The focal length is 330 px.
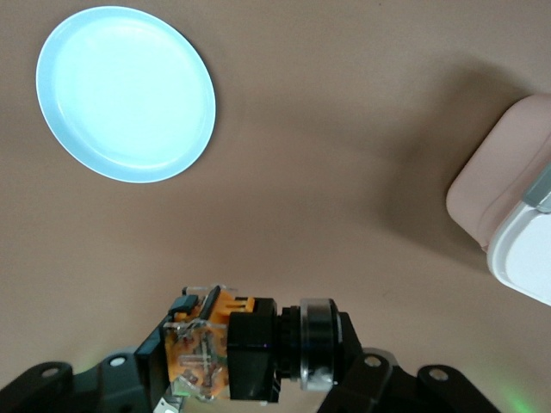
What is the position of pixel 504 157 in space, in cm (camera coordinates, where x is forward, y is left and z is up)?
(39.3, -26.9, 6.2)

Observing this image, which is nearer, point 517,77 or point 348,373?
point 348,373

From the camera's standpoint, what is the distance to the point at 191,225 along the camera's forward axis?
1.507ft

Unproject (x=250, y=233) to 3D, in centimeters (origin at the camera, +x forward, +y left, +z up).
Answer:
(47.6, 3.9, -3.3)

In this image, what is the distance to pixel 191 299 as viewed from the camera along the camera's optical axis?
0.138 m

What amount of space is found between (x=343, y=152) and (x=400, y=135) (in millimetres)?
79

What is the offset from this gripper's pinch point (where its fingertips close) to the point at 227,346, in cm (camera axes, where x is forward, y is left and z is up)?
(-4.6, 0.8, 1.4)

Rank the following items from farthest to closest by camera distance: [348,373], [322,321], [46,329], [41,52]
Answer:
[46,329], [41,52], [322,321], [348,373]

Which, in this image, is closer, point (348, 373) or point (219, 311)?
point (348, 373)

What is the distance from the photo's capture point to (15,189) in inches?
16.11

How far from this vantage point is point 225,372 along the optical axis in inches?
4.80

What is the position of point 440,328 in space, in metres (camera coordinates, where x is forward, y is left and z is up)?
(0.613, -0.300, -0.219)

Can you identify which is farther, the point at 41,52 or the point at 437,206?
the point at 437,206

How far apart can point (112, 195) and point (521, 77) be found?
21.46 inches

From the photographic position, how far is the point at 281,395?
645 mm

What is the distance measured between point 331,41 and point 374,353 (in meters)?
0.356

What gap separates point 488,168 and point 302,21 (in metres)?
0.286

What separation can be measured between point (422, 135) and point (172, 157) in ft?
1.063

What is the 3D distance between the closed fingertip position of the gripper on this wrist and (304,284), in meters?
0.372

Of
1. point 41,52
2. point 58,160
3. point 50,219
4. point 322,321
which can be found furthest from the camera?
point 50,219

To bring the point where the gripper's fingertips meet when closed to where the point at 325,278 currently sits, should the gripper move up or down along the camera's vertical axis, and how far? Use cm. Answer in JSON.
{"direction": "down", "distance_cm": 4.6}

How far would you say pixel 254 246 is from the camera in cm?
48.6

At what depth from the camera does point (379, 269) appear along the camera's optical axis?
1.750ft

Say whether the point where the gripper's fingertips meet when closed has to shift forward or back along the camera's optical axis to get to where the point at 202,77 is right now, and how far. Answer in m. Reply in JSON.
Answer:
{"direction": "forward", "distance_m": 0.203}

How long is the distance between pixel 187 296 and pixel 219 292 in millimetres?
14

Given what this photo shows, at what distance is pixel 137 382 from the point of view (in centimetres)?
9.9

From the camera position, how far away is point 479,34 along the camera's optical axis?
15.51 inches
